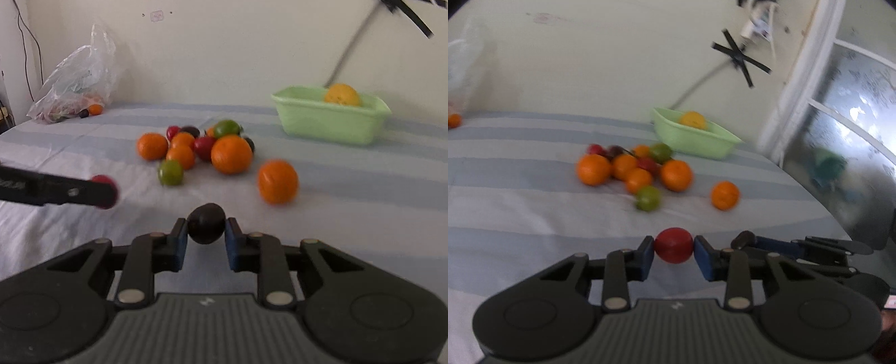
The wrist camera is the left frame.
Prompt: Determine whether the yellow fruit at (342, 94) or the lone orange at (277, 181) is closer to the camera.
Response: lone orange

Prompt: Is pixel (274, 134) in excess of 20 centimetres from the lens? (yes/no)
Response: yes

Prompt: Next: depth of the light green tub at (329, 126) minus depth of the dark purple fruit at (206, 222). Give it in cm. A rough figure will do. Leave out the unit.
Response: 17

